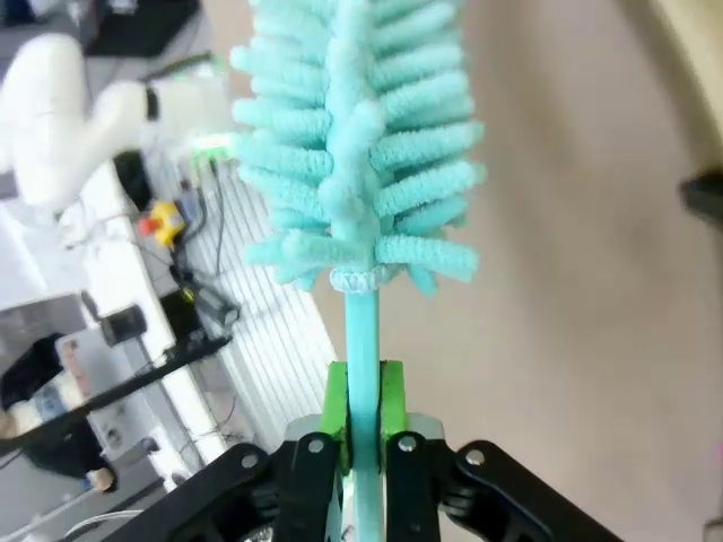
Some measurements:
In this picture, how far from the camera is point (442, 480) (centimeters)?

9.1 centimeters

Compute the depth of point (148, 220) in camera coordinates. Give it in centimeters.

78.7 centimeters

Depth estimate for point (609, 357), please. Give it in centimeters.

33.5 centimeters

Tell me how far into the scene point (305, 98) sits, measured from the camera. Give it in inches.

3.9 inches

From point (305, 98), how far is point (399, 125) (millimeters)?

26 millimeters

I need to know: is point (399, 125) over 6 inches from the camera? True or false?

false

